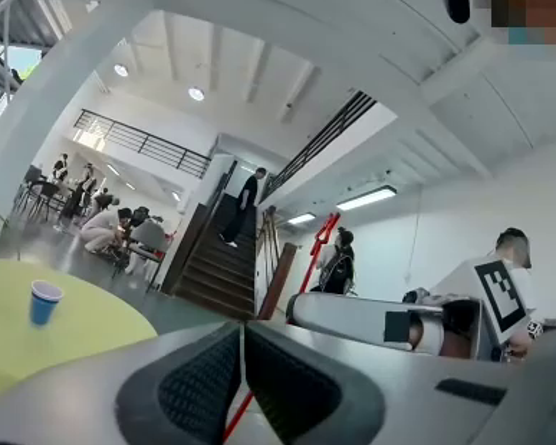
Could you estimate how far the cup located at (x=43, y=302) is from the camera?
Somewhere near 26.4 cm.
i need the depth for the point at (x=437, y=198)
Looks like 251.7 cm.
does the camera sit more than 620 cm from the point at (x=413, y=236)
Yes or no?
no
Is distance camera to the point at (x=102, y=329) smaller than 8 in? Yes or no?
no
